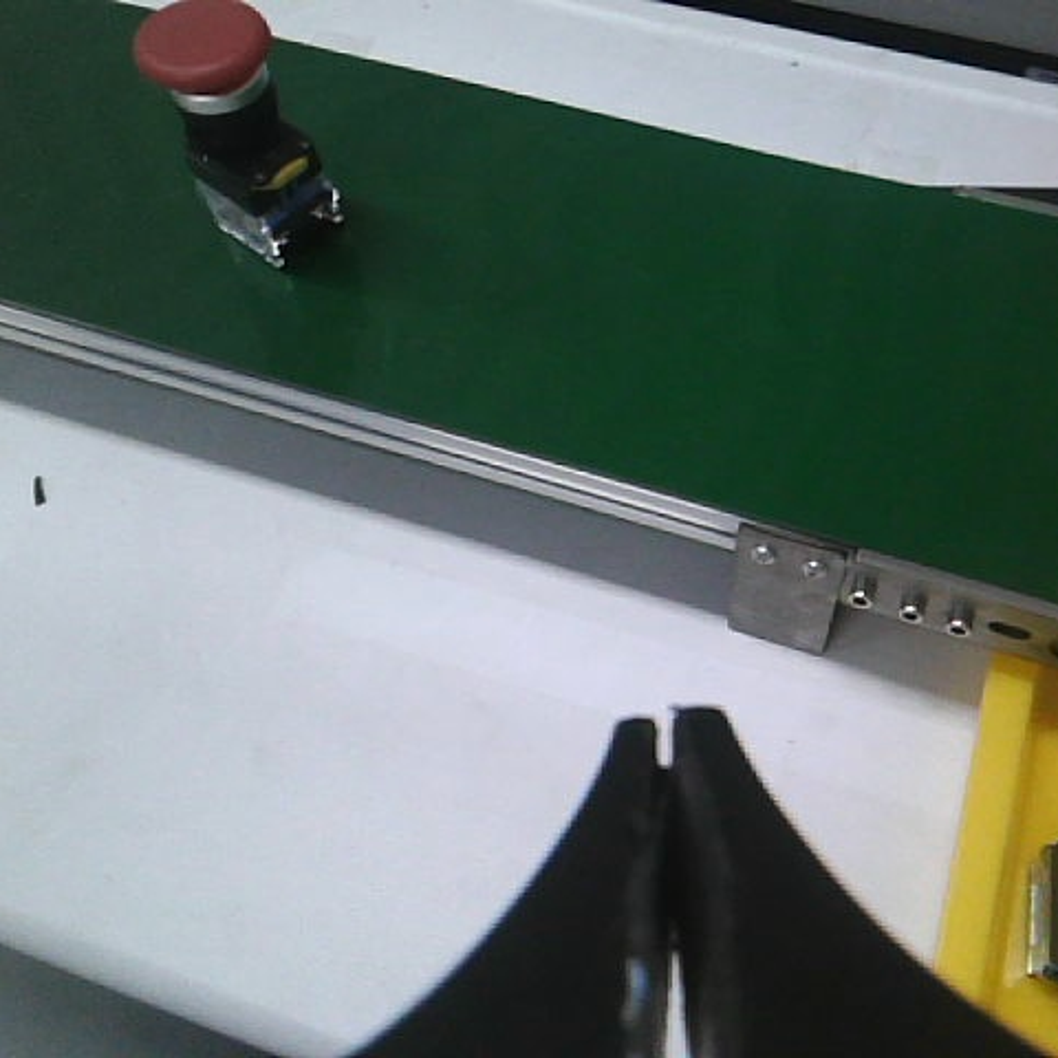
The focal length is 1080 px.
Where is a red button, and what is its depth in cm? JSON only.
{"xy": [199, 45], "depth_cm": 31.2}
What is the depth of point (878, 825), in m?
0.340
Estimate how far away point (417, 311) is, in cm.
35.5
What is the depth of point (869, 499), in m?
0.318
